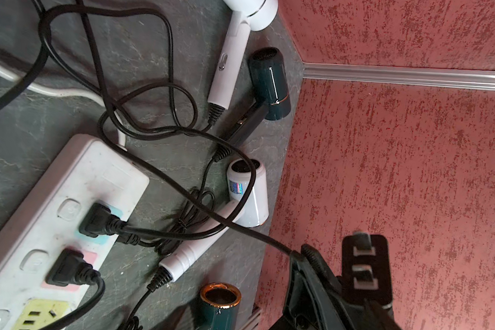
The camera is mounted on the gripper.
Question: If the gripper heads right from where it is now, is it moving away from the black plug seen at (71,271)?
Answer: yes

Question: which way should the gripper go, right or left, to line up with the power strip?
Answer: left

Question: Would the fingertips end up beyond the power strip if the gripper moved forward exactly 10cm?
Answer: yes

